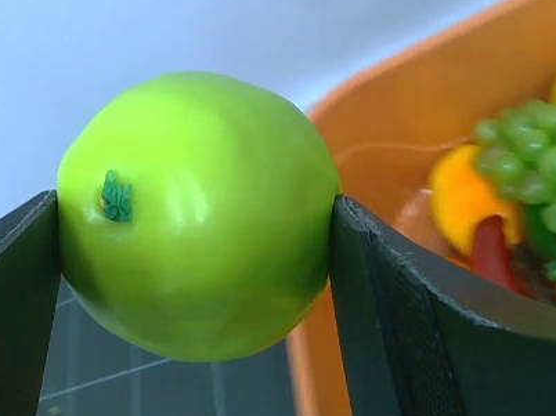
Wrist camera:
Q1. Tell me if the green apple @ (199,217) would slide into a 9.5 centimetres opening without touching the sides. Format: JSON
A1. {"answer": true}

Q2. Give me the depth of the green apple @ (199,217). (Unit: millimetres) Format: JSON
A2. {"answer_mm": 116}

